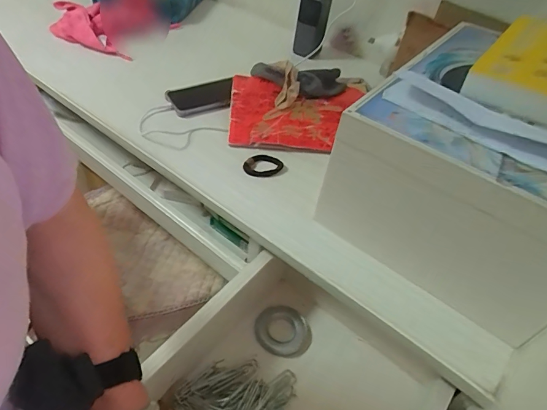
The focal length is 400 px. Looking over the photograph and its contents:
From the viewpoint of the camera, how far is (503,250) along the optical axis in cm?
43.0

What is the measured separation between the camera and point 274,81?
0.744 metres

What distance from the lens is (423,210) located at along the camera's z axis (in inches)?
18.18

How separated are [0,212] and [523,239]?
17.25 inches

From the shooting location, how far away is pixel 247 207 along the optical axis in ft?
1.919

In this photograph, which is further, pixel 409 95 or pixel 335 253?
pixel 335 253

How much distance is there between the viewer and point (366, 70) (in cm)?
95.7

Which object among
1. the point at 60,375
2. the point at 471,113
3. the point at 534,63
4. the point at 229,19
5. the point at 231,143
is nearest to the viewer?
the point at 60,375

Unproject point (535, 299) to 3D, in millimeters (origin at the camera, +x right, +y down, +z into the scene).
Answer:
(266, 97, 435)

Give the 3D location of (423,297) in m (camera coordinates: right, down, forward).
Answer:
(0.181, 0.113, 0.502)

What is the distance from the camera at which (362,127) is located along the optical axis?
44.5 centimetres

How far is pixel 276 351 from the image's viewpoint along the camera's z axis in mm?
603

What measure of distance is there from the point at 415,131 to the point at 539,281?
7.59 inches

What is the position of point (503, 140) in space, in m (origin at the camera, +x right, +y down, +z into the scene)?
(0.233, -0.066, 0.431)

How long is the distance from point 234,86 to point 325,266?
0.399 m

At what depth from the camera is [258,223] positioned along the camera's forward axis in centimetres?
56.9

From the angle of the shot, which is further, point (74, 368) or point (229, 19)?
point (229, 19)

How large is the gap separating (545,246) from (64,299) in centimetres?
43.2

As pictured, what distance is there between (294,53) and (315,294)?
0.569 metres

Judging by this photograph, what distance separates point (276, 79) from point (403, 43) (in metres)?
0.253

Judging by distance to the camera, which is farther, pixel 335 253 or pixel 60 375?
pixel 335 253

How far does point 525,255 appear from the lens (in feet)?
1.371

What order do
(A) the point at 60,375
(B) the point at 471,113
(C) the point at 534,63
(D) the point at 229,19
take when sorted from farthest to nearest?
(D) the point at 229,19, (C) the point at 534,63, (B) the point at 471,113, (A) the point at 60,375
